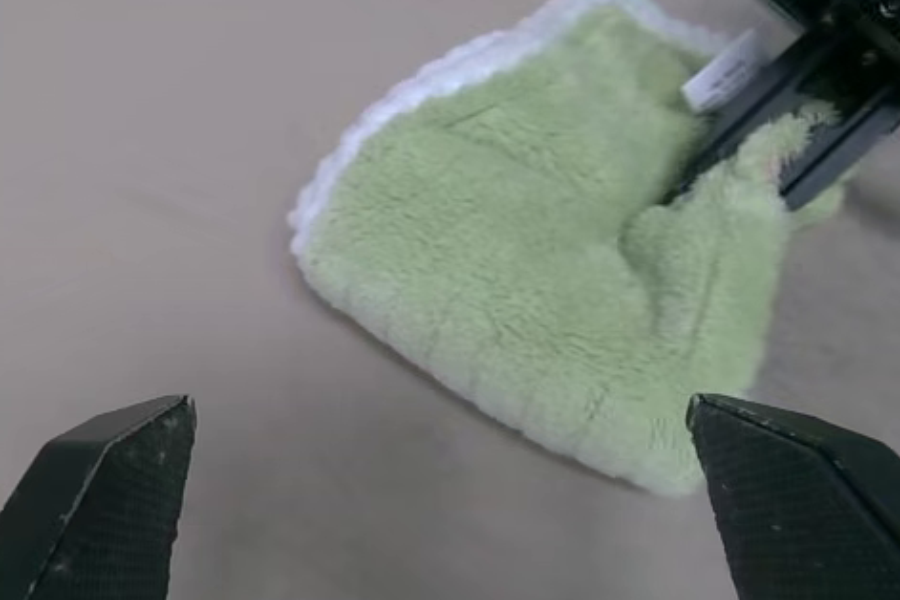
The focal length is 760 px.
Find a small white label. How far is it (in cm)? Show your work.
Pixel: (711, 88)
Edge pixels: (691, 106), (759, 47)
Apparent size = √((759 - 691)² + (106 - 47)²) = 90 px
Actual size ≈ 2.4 cm
Distance from the camera = focal length × actual size / apparent size = 760 × 2.4 / 90 = 20.3 cm
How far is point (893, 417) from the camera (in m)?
0.186
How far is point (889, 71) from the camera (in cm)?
18.0
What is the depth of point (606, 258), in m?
0.184
